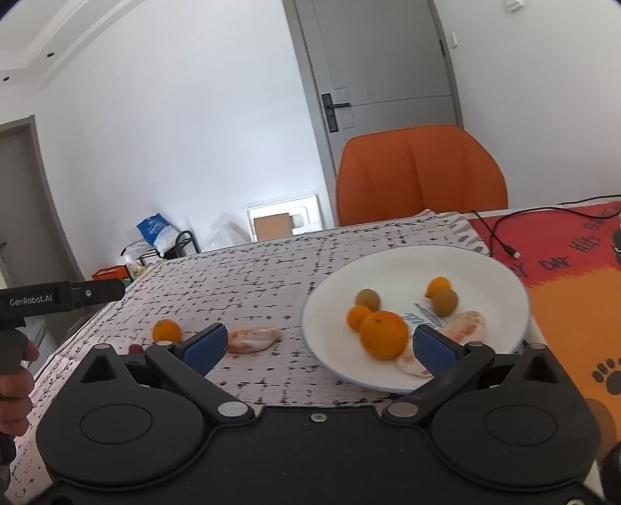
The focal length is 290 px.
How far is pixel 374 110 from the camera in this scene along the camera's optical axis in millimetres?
1452

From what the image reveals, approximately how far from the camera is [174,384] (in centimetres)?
6.4

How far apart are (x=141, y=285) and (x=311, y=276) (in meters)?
0.377

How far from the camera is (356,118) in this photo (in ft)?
4.877

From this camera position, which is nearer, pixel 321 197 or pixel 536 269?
pixel 536 269

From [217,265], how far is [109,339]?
0.239m

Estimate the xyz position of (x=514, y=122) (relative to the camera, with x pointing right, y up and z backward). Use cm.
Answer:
(76.8, 52.8, -86.1)

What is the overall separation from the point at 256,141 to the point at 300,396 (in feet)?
5.407

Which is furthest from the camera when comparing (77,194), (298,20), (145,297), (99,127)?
(77,194)

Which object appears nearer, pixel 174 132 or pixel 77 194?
pixel 174 132

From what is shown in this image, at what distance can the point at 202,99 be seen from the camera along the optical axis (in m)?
1.512

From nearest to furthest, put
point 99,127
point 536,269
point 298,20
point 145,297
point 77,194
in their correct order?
point 536,269 < point 145,297 < point 298,20 < point 99,127 < point 77,194

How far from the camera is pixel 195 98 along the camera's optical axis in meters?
1.511

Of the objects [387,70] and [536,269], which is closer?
[536,269]

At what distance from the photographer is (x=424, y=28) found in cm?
119.0

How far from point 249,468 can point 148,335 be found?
36.9cm

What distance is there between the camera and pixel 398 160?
2.378 ft

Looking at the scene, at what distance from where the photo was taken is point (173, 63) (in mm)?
1404

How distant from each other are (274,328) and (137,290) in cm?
38.0

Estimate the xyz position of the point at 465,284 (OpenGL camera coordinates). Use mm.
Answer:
(149, -28, -269)

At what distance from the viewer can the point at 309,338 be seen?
0.225 meters

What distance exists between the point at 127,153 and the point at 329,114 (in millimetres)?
1479

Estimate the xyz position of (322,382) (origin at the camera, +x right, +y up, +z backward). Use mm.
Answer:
(3, -103, -224)
